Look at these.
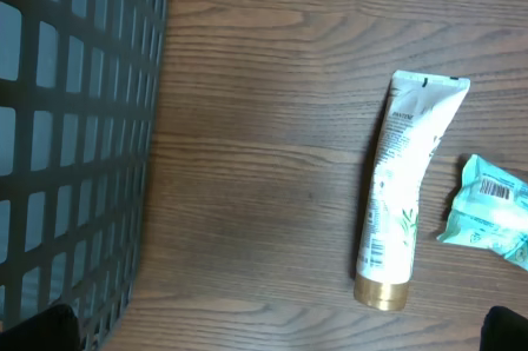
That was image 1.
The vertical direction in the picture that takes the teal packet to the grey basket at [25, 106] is up.
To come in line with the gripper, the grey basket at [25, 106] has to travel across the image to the right.
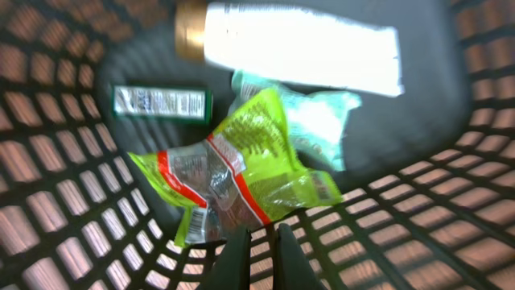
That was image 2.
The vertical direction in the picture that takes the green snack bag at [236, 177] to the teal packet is up.
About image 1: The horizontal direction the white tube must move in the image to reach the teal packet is right.
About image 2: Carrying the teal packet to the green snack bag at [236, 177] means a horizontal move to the left in the frame.
